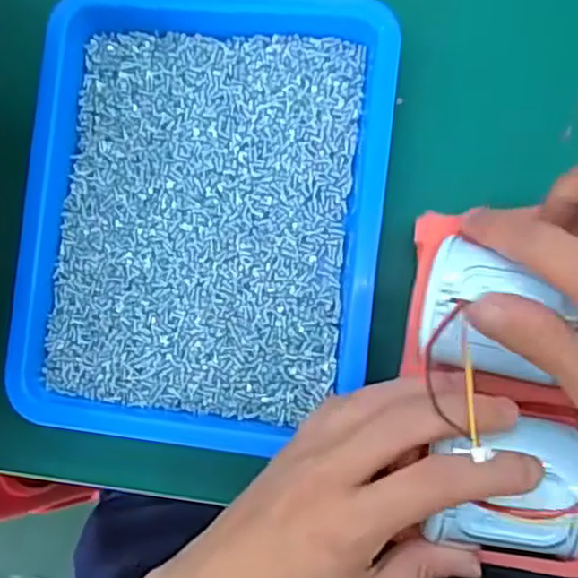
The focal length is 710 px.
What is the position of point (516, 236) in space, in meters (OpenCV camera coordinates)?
(0.084, -0.020, 0.272)

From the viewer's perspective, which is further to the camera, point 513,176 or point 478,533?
point 513,176

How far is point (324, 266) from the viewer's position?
0.352 meters

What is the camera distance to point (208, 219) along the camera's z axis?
35.6 centimetres

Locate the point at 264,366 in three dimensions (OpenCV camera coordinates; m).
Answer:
(-0.012, 0.037, 0.342)

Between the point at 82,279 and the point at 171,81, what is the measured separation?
0.111 meters

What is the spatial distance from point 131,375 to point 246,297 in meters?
0.069

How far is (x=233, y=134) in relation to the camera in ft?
1.183

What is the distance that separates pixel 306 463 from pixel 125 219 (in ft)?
0.522

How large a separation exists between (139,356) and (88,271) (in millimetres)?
51

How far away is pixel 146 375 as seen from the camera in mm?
347

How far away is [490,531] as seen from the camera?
270 mm

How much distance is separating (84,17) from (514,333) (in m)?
0.261

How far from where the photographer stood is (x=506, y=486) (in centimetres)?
25.2

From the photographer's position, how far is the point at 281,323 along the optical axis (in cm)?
34.6

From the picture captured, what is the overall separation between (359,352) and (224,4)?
0.185 m

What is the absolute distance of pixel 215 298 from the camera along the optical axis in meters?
0.350

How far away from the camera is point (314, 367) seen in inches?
13.42

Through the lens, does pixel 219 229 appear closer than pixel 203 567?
No

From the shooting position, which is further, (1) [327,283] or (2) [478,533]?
(1) [327,283]

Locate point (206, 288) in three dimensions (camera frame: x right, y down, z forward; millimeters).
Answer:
(-41, 0, 352)
